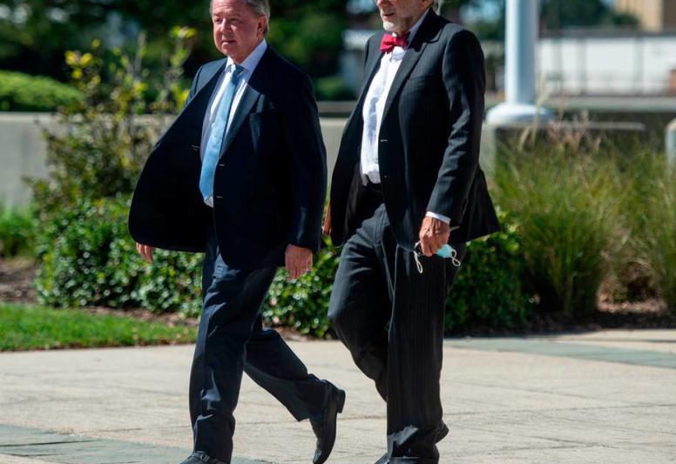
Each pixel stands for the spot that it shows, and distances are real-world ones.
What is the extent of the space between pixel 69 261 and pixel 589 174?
393 centimetres

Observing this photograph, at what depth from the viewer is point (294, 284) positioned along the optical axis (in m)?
18.3

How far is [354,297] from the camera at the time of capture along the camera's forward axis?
10.2 meters

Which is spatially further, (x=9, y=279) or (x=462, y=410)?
(x=9, y=279)

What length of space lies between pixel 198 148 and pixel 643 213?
957 centimetres

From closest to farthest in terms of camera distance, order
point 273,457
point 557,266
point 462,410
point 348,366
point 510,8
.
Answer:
point 273,457 → point 462,410 → point 348,366 → point 557,266 → point 510,8

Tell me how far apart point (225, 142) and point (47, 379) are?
493 centimetres

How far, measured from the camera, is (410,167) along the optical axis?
9.84 m

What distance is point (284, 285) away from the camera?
18.4 metres

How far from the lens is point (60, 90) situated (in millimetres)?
35756

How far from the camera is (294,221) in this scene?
10305 millimetres

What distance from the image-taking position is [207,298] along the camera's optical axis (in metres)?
10.4

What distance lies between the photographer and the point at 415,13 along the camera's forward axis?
1008 cm

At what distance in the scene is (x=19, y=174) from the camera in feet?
94.8

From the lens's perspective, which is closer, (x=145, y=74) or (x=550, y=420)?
(x=550, y=420)

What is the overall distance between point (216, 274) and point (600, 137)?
12011mm

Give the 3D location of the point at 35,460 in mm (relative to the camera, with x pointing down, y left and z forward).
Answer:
(885, 1170, 10930)

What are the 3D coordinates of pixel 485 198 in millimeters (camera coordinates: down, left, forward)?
(-120, -536, 10256)

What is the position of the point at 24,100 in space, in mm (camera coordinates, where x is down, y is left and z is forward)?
(-1595, 3798, 34289)

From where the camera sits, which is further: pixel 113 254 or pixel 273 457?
pixel 113 254

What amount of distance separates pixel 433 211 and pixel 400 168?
0.33 meters

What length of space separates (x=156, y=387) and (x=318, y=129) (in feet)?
14.4

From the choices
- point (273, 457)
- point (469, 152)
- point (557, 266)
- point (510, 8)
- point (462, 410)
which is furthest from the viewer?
point (510, 8)
